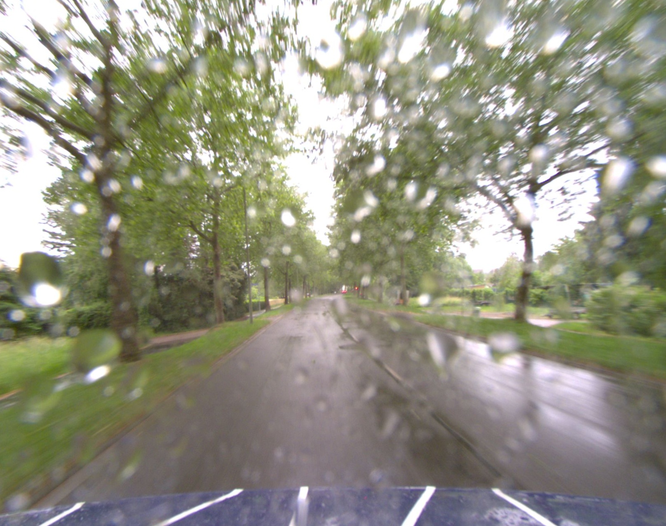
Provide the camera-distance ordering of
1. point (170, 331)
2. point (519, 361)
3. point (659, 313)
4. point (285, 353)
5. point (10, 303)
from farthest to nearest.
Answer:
1. point (170, 331)
2. point (10, 303)
3. point (659, 313)
4. point (285, 353)
5. point (519, 361)

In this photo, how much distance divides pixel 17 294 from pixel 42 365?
478 inches

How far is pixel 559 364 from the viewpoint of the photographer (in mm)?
8412

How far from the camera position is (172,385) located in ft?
21.6

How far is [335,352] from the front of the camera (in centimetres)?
1081

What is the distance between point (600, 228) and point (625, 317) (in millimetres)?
34398

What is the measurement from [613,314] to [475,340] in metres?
13.5

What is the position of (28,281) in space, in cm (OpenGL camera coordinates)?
(-2029, -121, -2340)

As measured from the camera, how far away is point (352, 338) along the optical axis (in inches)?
553

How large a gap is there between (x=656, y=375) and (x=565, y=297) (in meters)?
43.8

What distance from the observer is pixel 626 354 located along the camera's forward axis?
329 inches

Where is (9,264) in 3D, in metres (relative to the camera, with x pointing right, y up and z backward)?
(-19.78, -0.04, -21.41)

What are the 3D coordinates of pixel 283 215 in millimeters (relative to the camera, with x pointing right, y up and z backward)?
(-5300, 4889, -39357)

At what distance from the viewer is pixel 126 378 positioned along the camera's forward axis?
7.36 metres

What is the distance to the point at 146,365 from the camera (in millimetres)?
8403

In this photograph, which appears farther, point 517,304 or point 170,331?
point 170,331

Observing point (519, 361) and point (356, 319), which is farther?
point (356, 319)

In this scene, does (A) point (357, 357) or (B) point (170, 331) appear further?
(B) point (170, 331)

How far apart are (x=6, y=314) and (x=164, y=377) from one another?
20761 millimetres

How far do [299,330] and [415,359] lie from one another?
29.9ft

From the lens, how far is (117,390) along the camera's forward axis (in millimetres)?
6279

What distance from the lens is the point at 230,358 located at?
10058 millimetres

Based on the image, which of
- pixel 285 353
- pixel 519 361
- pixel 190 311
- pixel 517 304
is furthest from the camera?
pixel 190 311
